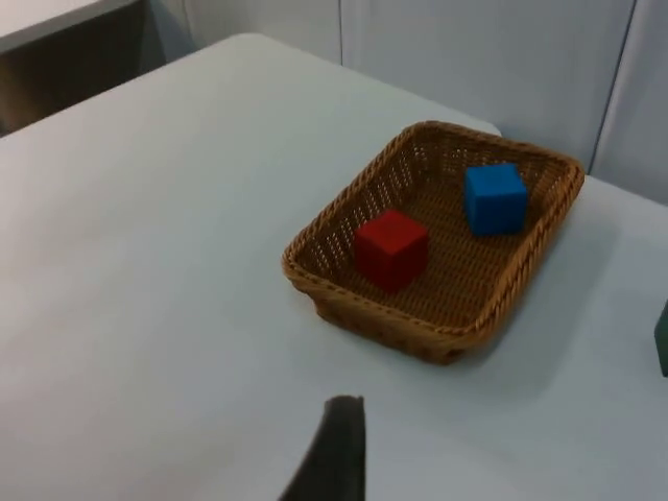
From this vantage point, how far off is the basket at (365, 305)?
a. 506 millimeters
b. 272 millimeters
a.
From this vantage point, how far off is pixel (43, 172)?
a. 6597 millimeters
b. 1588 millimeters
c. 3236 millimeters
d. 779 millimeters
d.
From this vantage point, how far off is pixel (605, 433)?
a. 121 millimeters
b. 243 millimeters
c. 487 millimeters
c.
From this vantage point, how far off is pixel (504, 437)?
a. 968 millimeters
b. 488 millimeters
b.
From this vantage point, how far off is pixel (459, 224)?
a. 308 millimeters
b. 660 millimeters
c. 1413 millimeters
b.
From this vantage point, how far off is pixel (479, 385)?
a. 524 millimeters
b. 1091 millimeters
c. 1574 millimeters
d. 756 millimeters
a.
